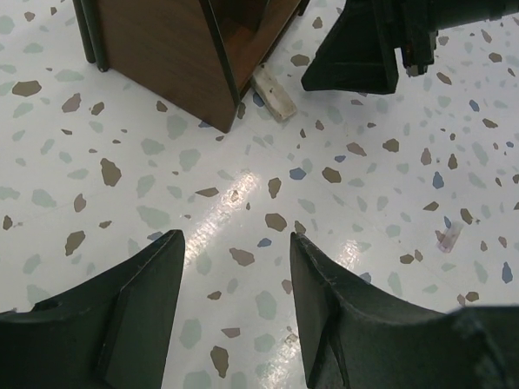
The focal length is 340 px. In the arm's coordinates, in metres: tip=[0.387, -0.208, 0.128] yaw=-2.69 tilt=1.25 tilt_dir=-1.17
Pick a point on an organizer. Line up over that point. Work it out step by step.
Organizer: pixel (171, 42)
Where the gripper would land: (215, 275)
Gap right in the picture: about -0.042 m
Gap up in the picture: about 0.144 m
Picture right, in the arm's axes = (cos(yaw), sin(yaw)) = (cos(-2.69), sin(-2.69)) = (-0.900, -0.436)
Picture up, in the arm's axes = (-sin(yaw), cos(yaw)) = (0.436, -0.900)
Move = gap right * picture right + gap up * picture up = -0.042 * (-0.900, -0.436) + 0.144 * (0.436, -0.900) = (0.101, -0.111) m
Goal = tip + move = (0.387, -0.208) + (0.101, -0.111) = (0.488, -0.319) m
Length of the move = sqrt(0.101^2 + (-0.111)^2) = 0.150 m
Lined up already (within 0.02 m)? 0.150 >= 0.02, so no
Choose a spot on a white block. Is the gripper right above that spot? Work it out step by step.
White block: pixel (274, 92)
Where the gripper would land: (215, 275)
Gap right in the picture: about 0.047 m
Gap up in the picture: about 0.168 m
Picture right, in the arm's axes = (cos(yaw), sin(yaw)) = (cos(-2.69), sin(-2.69)) = (-0.900, -0.436)
Picture up, in the arm's axes = (-sin(yaw), cos(yaw)) = (0.436, -0.900)
Move = gap right * picture right + gap up * picture up = 0.047 * (-0.900, -0.436) + 0.168 * (0.436, -0.900) = (0.031, -0.172) m
Goal = tip + move = (0.387, -0.208) + (0.031, -0.172) = (0.418, -0.380) m
Length of the move = sqrt(0.031^2 + (-0.172)^2) = 0.175 m
Lined up (within 0.02 m)? 0.175 >= 0.02, so no
